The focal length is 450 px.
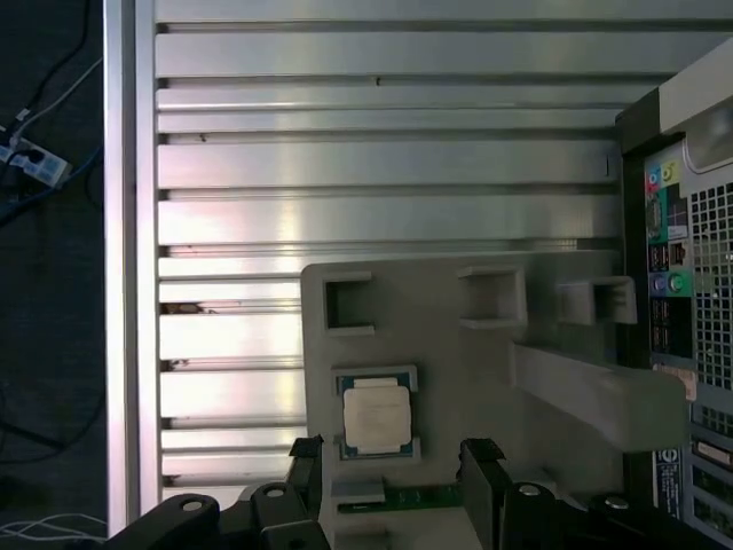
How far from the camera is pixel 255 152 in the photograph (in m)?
0.32

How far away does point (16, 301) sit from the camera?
1119 millimetres

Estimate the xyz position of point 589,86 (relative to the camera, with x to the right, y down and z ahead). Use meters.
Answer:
(0.162, -0.141, 0.326)

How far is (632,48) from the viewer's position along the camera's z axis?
32.6 cm

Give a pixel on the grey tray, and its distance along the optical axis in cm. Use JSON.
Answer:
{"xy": [458, 332], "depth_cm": 31.2}

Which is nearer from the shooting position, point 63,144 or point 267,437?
point 267,437

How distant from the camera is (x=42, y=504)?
3.671 feet

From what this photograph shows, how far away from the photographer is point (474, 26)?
32.4 centimetres

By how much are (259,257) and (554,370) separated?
202mm

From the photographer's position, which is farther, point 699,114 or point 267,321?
point 267,321

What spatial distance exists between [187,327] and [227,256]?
5.6 centimetres

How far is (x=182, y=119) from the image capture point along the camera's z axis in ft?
1.04

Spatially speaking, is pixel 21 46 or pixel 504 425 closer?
pixel 504 425

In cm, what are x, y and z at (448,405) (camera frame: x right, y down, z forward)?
(5.6, 8.5, 31.0)

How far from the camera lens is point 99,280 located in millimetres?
1126

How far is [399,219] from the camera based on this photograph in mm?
319

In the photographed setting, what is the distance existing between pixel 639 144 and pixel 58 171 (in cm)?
126.3

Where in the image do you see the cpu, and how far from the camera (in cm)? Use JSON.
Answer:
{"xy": [377, 416], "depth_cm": 29.4}

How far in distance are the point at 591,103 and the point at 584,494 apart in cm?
27.7
